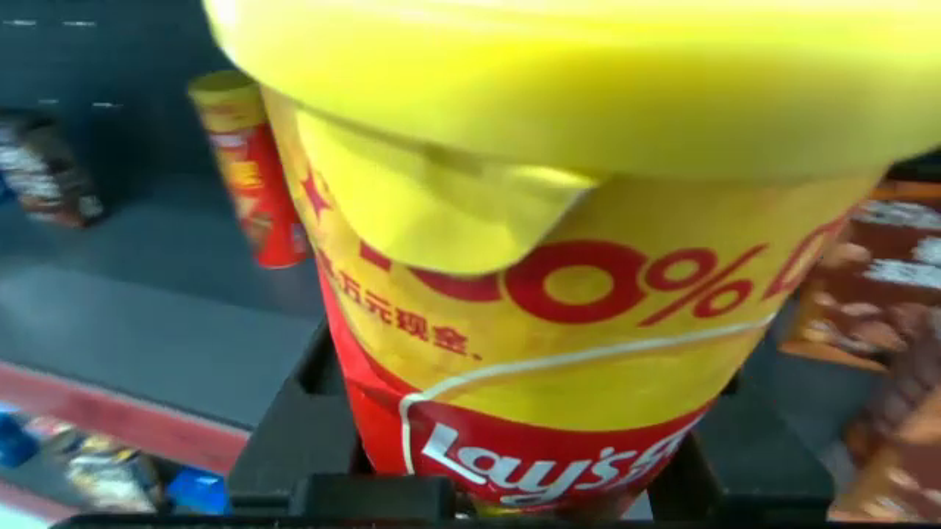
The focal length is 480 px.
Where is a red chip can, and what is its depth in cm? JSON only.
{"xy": [224, 90], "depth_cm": 41.8}
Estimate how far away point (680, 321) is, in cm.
4.9
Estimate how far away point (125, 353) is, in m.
0.43
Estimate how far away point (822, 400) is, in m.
0.35
